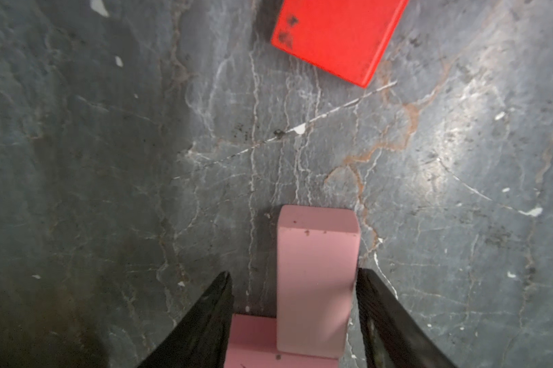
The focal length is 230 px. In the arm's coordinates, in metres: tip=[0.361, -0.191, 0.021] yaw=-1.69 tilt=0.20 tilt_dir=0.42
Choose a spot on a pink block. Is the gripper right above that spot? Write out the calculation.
Pink block: pixel (317, 245)
Going straight down, the gripper lands at: (296, 286)
Gap right in the picture ≈ 0.008 m
Gap up in the picture ≈ 0.025 m
Picture right, in the arm's axes = (cos(yaw), sin(yaw)) = (cos(-1.69), sin(-1.69)) = (-0.119, -0.993)
Picture up, in the arm's axes = (-sin(yaw), cos(yaw)) = (0.993, -0.119)
Move = gap right × picture right + gap up × picture up = 0.008 × (-0.119, -0.993) + 0.025 × (0.993, -0.119) = (0.024, -0.011) m
Target = tip + move = (0.361, -0.191) + (0.024, -0.011) = (0.385, -0.202) m
Distance to move = √(0.024² + (-0.011)²) = 0.026 m
Lined up (within 0.02 m)? 0.026 ≥ 0.02, so no
